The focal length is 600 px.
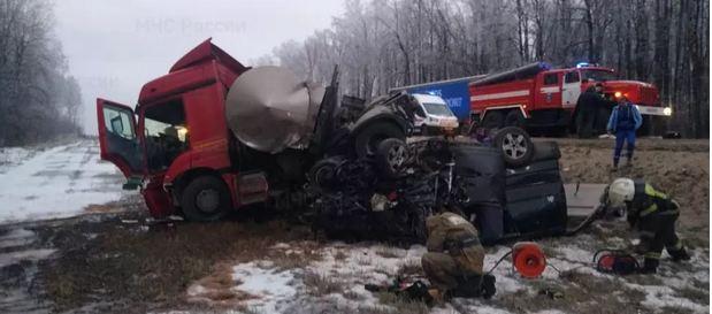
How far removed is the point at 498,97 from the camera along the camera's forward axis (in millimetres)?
19469

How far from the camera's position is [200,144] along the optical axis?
875 cm

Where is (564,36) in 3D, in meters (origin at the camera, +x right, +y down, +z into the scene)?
(11.43, -6.63, 32.88)

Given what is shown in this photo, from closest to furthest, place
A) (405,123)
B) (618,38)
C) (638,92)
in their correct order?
(405,123), (638,92), (618,38)

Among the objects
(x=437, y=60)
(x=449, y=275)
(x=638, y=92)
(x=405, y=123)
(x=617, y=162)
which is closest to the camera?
(x=449, y=275)

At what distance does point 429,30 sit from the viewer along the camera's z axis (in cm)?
4044

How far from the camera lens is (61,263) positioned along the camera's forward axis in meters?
6.78

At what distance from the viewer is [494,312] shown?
4746 mm

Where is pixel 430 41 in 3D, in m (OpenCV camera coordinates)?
(5.04, -7.76, 40.38)

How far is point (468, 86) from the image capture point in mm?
21562

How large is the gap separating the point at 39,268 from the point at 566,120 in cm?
1418

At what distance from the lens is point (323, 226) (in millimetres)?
7539

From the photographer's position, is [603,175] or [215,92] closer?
[215,92]

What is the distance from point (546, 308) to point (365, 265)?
6.66 ft

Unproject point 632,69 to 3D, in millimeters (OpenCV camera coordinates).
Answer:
(14389, -4557, 31203)

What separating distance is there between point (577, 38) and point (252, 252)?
30.5 meters

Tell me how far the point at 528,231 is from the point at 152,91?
579 cm

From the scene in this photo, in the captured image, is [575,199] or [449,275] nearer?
[449,275]

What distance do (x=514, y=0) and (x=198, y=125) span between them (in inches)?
1205

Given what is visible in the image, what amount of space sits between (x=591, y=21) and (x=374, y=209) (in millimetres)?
26829

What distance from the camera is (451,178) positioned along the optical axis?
7.28 metres

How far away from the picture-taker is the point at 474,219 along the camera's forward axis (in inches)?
290

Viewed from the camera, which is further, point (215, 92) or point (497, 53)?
point (497, 53)
